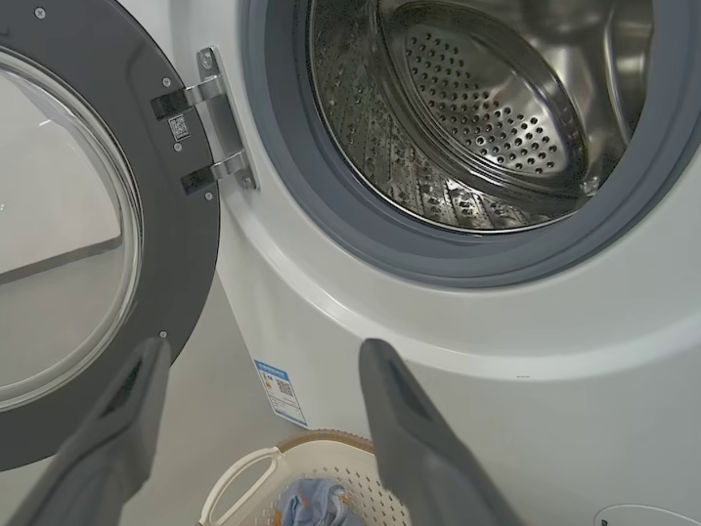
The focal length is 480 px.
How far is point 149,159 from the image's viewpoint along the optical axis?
1.274 feet

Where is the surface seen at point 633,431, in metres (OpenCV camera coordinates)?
(0.188, 0.115, 0.364)

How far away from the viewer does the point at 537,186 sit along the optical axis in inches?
25.82

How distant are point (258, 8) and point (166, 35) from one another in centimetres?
9.7

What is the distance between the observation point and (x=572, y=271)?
0.351m

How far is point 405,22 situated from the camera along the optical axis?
1.971 ft

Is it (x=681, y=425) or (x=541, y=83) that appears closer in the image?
(x=681, y=425)

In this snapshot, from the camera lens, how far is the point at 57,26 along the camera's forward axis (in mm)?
322

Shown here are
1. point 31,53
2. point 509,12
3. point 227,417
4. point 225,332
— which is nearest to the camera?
point 31,53

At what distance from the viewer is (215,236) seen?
1.496ft

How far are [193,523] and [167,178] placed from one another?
42.7cm

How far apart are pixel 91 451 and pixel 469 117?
2.082 feet

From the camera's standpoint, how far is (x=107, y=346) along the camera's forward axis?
40.1cm

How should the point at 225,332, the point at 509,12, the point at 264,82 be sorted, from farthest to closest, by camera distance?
the point at 225,332 → the point at 509,12 → the point at 264,82

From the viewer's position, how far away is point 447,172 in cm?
63.9

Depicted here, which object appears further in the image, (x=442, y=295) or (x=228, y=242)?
(x=228, y=242)

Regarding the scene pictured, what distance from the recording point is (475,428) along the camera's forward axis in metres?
0.454

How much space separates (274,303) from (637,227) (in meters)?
0.337

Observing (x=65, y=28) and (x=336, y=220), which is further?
(x=336, y=220)

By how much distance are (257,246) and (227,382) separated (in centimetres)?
38.9

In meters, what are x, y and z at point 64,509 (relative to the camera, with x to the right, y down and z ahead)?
(-0.036, 0.032, 0.055)

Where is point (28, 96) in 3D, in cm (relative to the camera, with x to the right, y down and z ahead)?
(-23.3, -12.4, 31.3)

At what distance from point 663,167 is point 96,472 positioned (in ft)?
1.015
